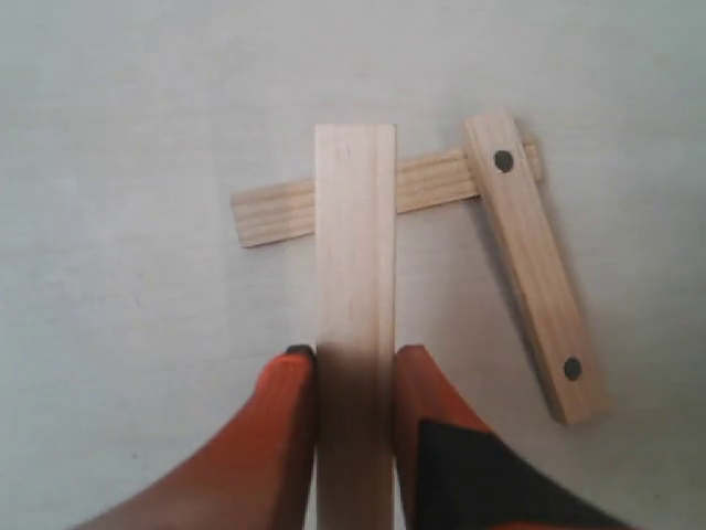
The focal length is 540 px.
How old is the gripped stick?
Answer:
Can't tell from the photo
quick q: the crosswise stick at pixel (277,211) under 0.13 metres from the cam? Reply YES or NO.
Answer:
NO
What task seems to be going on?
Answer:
Arranging or assembling wooden sticks
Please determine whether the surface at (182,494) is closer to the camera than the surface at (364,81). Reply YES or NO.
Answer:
YES
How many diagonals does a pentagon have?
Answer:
Five
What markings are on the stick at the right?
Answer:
It has a dark round spot near each end.
